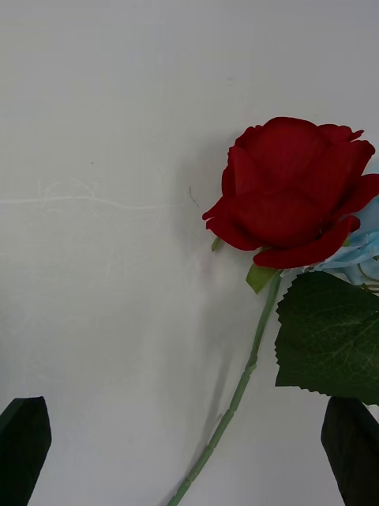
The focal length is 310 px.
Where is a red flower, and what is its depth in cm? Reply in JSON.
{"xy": [302, 192], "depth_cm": 14.4}
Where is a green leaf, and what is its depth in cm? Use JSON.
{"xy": [328, 334], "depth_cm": 15.4}
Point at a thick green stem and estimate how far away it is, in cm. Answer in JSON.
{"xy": [252, 366], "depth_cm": 21.8}
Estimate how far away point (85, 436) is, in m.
0.216
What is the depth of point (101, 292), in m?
0.206
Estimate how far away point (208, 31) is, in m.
0.192
